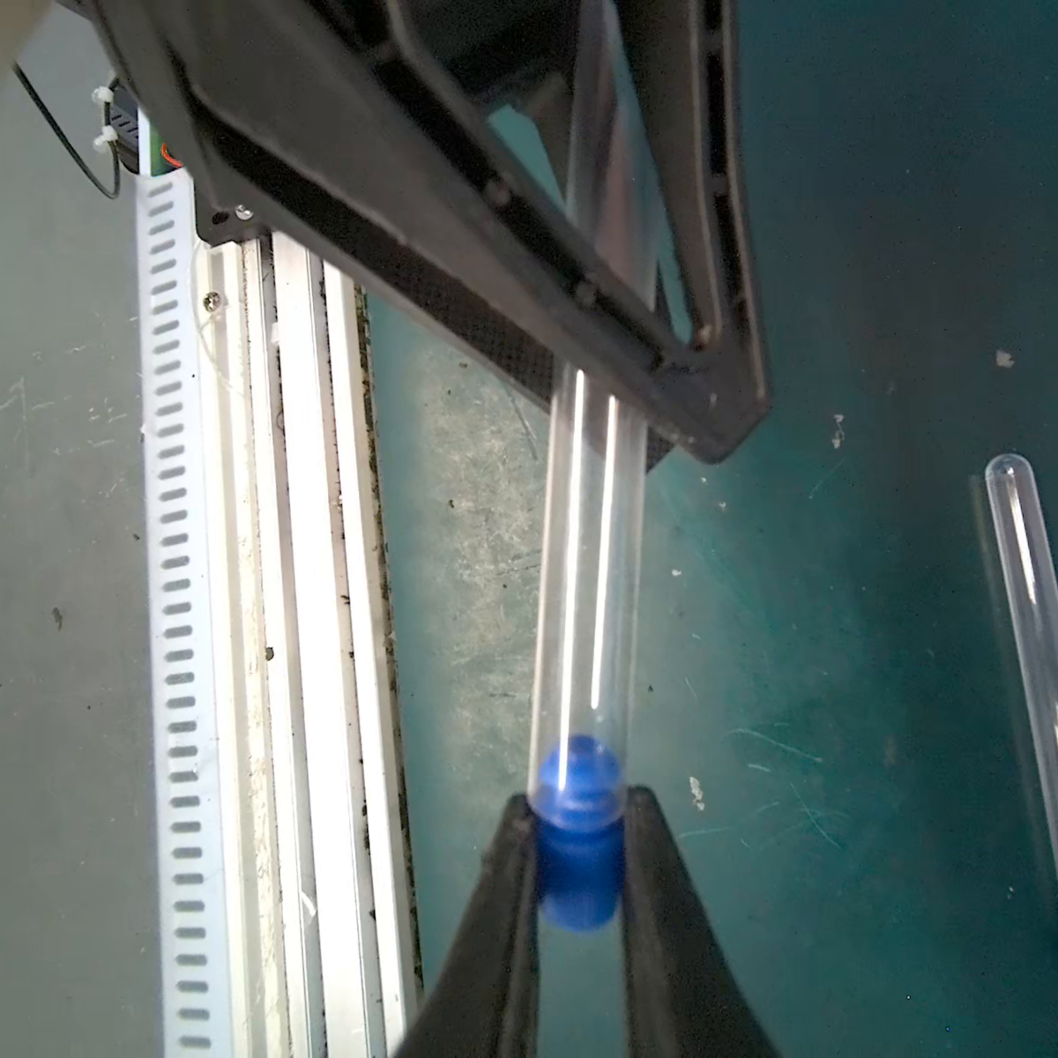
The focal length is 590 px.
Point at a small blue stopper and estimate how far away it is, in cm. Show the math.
Location: (574, 802)
Edge pixels: (538, 834), (623, 831)
Apparent size = √((623 − 538)² + (834 − 831)²) = 85 px
Actual size ≈ 1.2 cm
Distance = focal length × actual size / apparent size = 590 × 1.2 / 85 = 8.3 cm
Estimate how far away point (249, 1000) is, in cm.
26.7
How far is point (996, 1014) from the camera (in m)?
0.197
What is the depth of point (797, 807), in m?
0.218
